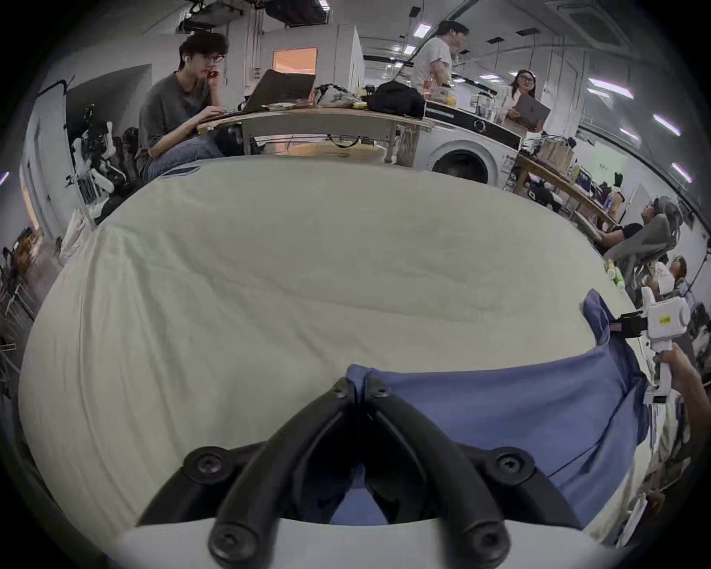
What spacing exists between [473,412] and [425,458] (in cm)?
11.9

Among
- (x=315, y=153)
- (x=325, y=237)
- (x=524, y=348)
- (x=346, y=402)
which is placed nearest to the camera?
(x=346, y=402)

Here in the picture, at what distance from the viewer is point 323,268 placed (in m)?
0.253

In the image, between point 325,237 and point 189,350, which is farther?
point 325,237

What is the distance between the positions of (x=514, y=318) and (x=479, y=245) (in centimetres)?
16.0

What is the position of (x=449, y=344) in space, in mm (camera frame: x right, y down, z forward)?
(97, 61, 199)

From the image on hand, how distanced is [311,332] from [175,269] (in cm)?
21.8

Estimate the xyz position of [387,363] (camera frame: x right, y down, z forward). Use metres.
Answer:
(0.028, 0.070, 0.181)

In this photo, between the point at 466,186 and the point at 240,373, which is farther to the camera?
the point at 466,186

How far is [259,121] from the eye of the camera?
0.751m

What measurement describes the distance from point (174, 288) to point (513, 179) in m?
1.496

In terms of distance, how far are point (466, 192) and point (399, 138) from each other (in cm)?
57.5

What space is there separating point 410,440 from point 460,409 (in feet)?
0.354

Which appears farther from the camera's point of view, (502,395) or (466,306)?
(466,306)

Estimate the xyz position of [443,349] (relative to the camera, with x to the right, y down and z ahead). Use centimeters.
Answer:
(8.8, 6.5, 19.4)

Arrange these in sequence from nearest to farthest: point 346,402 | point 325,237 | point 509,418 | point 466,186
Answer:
1. point 346,402
2. point 509,418
3. point 325,237
4. point 466,186

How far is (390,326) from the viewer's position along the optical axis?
0.207 metres

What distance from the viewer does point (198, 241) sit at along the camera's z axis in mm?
264

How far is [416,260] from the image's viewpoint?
282 mm

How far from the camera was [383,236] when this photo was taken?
0.314 metres

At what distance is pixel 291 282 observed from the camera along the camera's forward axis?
23.1 centimetres

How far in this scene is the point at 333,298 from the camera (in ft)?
0.734

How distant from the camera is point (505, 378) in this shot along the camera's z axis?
0.494ft
